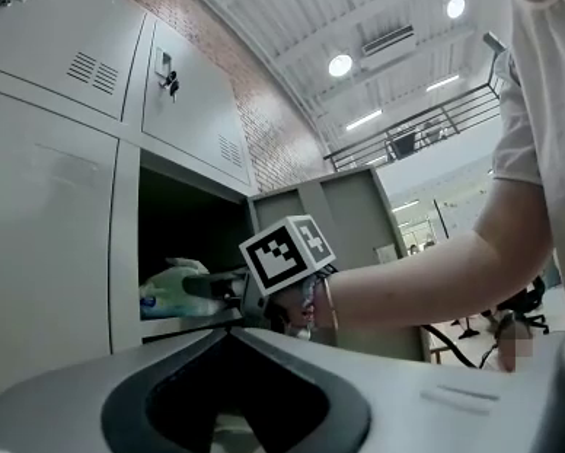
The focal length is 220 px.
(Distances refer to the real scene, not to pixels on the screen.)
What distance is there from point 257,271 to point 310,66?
580.0 centimetres

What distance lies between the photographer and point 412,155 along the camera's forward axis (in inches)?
174.14

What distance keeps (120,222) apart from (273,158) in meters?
1.954

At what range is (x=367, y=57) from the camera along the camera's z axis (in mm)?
4586

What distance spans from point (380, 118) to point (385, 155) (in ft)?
6.030

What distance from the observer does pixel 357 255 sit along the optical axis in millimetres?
400

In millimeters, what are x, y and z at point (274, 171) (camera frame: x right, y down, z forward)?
(-61, -493, 1946)

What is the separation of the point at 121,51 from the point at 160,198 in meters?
0.267

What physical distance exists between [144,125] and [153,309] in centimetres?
27.9

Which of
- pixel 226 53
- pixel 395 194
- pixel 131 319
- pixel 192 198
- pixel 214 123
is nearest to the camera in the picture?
pixel 131 319

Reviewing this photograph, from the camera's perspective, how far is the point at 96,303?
0.135 m

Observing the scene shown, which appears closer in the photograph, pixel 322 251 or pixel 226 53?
pixel 322 251

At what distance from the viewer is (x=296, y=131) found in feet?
11.699

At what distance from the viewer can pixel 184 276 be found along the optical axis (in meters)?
0.307

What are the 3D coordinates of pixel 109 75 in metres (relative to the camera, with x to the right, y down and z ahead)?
(-0.226, -0.220, 0.208)

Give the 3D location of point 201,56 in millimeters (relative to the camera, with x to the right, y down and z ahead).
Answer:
(-199, -487, 499)

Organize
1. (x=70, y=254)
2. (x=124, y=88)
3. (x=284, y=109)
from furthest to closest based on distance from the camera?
(x=284, y=109)
(x=124, y=88)
(x=70, y=254)

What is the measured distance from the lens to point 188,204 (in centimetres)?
39.0

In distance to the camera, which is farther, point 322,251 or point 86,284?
point 322,251

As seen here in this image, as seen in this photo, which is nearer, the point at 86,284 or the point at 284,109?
the point at 86,284

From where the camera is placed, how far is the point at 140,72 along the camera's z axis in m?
0.266

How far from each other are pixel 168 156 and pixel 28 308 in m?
0.249

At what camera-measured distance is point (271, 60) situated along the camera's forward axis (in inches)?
158.26
